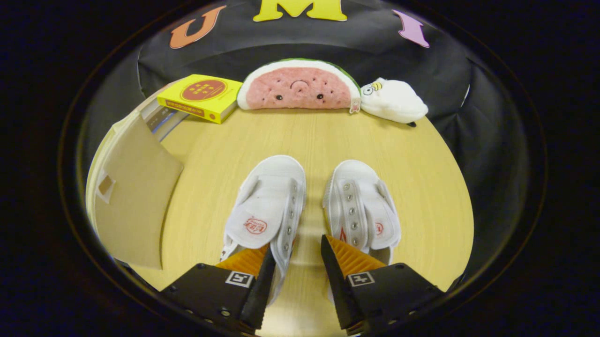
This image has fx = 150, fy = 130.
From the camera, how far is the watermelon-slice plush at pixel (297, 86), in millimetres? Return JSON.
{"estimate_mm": 291}
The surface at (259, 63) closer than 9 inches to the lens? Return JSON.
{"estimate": false}
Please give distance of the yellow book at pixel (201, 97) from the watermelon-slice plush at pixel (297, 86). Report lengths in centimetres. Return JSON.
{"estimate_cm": 28.0}
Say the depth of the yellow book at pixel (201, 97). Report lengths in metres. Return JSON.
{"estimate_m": 0.304}
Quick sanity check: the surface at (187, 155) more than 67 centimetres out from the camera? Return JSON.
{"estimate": false}
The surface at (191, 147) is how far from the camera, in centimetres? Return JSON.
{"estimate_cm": 29.4}
